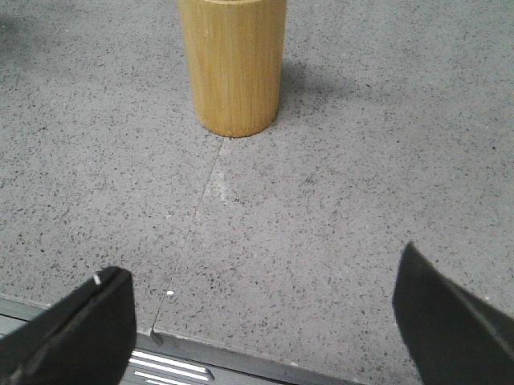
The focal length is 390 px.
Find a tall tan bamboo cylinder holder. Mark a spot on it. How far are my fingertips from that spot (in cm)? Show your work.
Where the fingertips would meet: at (264, 291), depth ~ 11.7 cm
Tall tan bamboo cylinder holder: at (233, 36), depth ~ 27.4 cm
Forward = object depth - fingertip depth = 27.4 - 11.7 = 15.7 cm
Right of the fingertips ~ -1.8 cm
Down from the fingertips ~ -13.3 cm
Straight-line distance = sqrt(forward**2 + right**2 + down**2) = sqrt(15.7**2 + (-1.8)**2 + (-13.3)**2) = 20.7 cm
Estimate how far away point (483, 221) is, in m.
0.311
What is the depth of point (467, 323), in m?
0.080
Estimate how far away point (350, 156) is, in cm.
34.9
